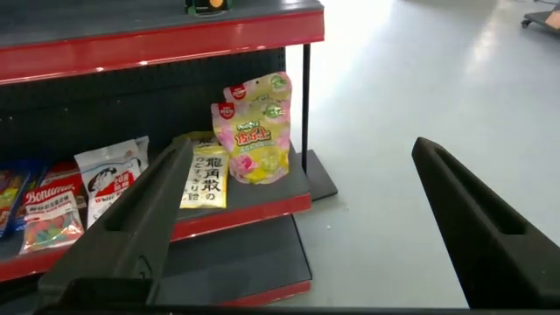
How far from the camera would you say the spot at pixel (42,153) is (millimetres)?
Around 769 millimetres
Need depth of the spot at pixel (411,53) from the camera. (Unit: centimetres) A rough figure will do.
Around 212 centimetres
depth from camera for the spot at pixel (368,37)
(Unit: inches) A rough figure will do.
Around 89 inches
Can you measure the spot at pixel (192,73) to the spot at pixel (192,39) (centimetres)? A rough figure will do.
Around 38 centimetres
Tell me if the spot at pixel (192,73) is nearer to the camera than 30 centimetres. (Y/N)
N
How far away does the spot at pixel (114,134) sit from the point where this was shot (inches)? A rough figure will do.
Around 31 inches
